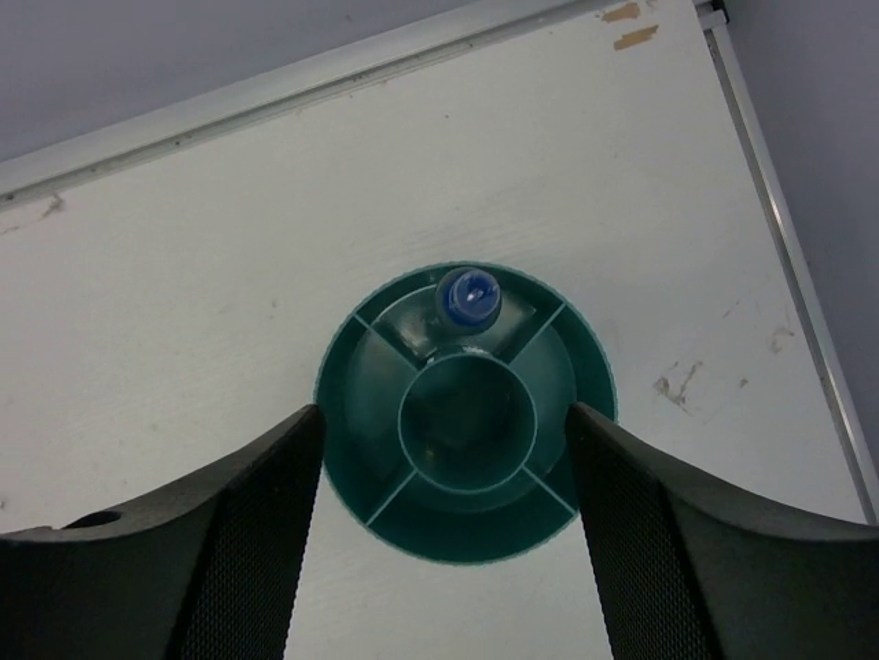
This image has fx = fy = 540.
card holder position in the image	Card holder not visible
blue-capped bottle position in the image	(470, 294)
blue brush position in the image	Not in the image
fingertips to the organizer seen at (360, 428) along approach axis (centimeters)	7.4
